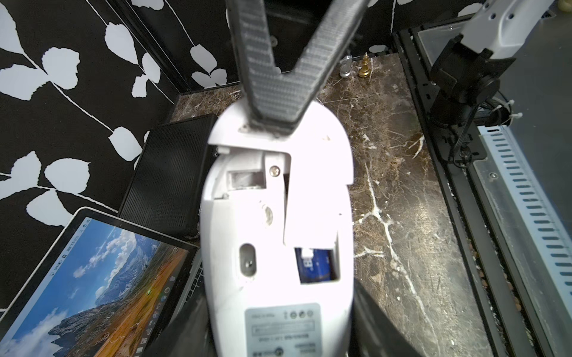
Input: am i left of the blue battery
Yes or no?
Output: Yes.
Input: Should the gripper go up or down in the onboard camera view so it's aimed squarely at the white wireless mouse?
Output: up
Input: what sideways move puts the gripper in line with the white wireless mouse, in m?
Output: left 0.003
